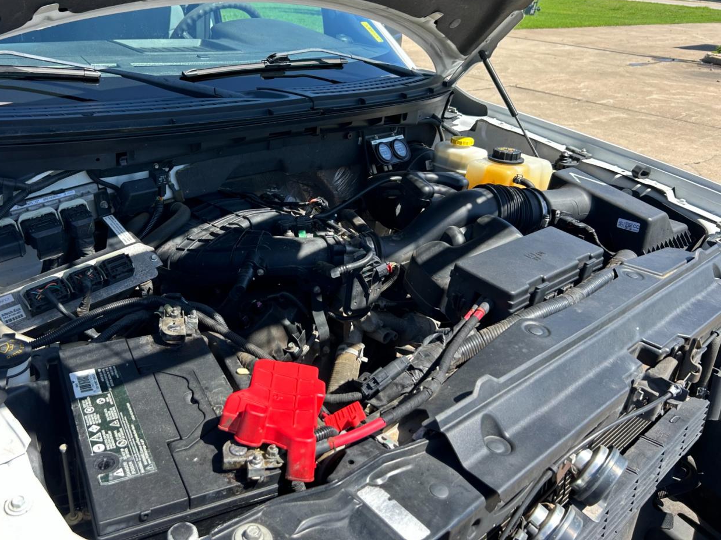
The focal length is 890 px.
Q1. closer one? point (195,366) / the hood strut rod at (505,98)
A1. Point (195,366)

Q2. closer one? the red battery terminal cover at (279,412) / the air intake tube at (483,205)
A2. The red battery terminal cover

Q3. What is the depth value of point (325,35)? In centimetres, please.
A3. Approx. 186cm

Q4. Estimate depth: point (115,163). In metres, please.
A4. Approx. 1.39m

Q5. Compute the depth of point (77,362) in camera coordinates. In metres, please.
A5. Approx. 1.11m

